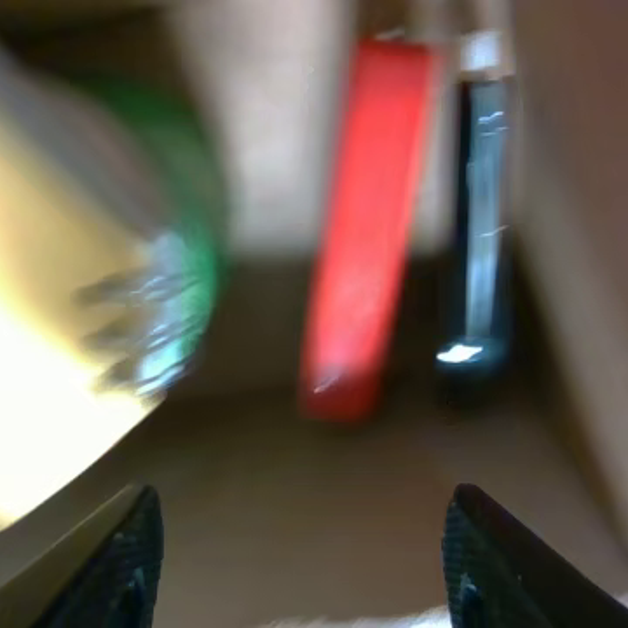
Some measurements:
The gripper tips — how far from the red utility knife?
7.5 centimeters.
